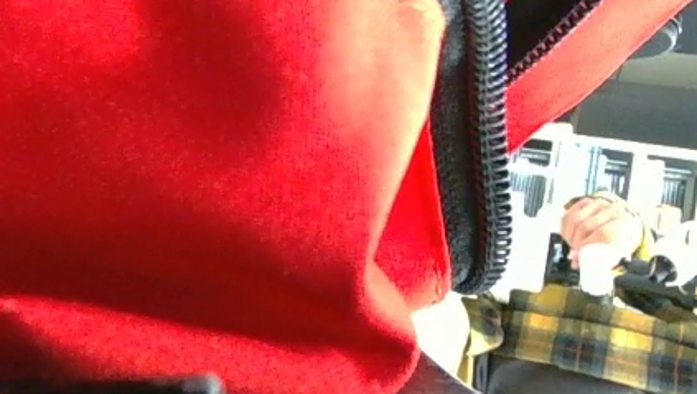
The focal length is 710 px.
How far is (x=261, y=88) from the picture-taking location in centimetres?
7.0

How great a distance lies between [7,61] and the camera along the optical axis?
0.066 metres

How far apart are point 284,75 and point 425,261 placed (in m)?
0.048

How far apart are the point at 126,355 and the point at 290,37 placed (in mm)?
35

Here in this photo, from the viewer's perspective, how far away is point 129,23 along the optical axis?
0.066 meters

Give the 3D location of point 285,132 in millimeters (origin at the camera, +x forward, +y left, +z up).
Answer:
(72, 6, 7)

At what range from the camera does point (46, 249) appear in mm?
74

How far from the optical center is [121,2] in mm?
65

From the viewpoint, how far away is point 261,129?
0.235 feet

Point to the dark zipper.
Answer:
[475,99]

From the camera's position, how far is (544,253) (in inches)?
43.52

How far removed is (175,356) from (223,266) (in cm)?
1.2

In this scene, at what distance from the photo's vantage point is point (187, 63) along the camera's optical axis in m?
0.069

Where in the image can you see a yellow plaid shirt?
[656, 330]

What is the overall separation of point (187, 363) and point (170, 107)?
0.99 inches

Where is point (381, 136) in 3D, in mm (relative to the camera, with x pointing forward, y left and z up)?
(75, -3, 6)
